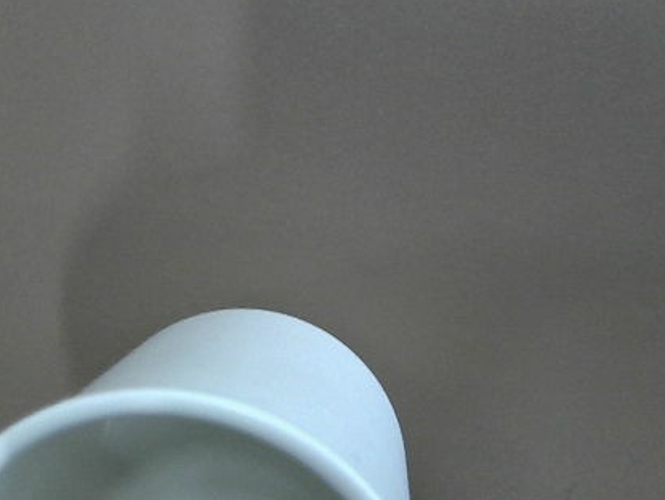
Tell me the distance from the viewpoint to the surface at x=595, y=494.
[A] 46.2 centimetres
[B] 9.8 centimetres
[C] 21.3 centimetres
[C] 21.3 centimetres
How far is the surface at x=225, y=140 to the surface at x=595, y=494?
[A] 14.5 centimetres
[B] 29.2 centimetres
[A] 14.5 centimetres
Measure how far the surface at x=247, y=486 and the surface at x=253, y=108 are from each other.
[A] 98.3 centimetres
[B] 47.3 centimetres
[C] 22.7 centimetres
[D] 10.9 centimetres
[D] 10.9 centimetres
